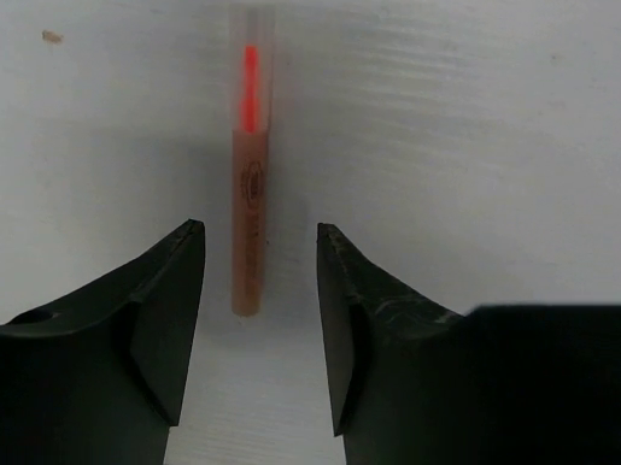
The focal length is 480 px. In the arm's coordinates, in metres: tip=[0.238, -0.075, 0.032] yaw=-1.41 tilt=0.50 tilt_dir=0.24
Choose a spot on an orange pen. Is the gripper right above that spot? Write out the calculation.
Orange pen: pixel (251, 19)
Going straight down, the gripper lands at: (264, 201)
Gap right in the image ~ -0.003 m
Gap up in the image ~ 0.063 m
Image right, in the arm's axes = (cos(yaw), sin(yaw)) = (cos(-1.41), sin(-1.41)) = (0.160, -0.987)
Image up, in the arm's axes = (-sin(yaw), cos(yaw)) = (0.987, 0.160)
Move = gap right * image right + gap up * image up = -0.003 * (0.160, -0.987) + 0.063 * (0.987, 0.160) = (0.062, 0.013) m
Goal = tip + move = (0.238, -0.075) + (0.062, 0.013) = (0.300, -0.062) m
Distance to move = sqrt(0.062**2 + 0.013**2) = 0.063 m
Lined up (within 0.02 m)? 0.063 >= 0.02, so no
